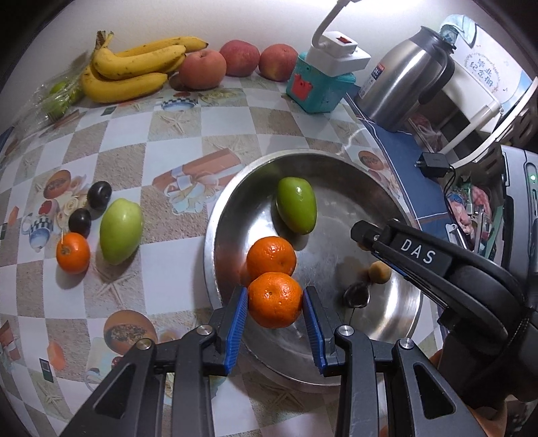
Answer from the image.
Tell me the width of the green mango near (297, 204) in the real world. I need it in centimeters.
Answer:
3.6 centimeters
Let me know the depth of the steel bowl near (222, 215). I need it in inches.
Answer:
6.0 inches
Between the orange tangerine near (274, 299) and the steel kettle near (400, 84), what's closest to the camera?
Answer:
The orange tangerine
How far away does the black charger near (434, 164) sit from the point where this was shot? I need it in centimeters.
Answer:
30.5 centimeters
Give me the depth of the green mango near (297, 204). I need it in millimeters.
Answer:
174 millimeters
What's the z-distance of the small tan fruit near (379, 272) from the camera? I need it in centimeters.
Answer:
19.1 centimeters
